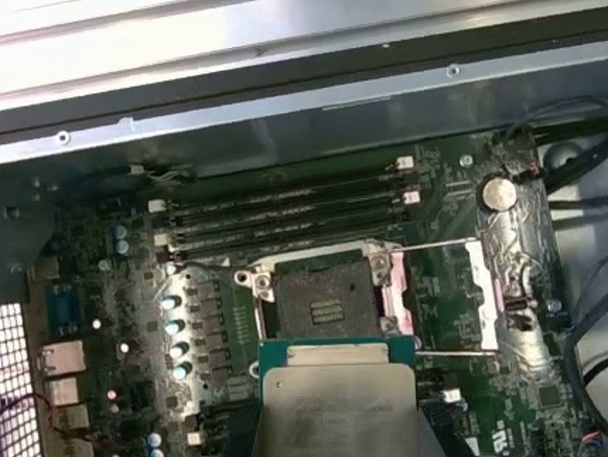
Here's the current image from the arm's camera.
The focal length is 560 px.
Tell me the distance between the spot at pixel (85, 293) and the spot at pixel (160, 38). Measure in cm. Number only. 17.3
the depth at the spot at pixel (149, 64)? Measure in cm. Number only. 37.1
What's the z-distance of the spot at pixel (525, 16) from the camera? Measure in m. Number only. 0.359
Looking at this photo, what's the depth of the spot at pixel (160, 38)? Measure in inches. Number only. 14.7
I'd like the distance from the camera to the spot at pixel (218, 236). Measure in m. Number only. 0.339
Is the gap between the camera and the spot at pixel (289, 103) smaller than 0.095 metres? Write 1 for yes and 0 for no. 0
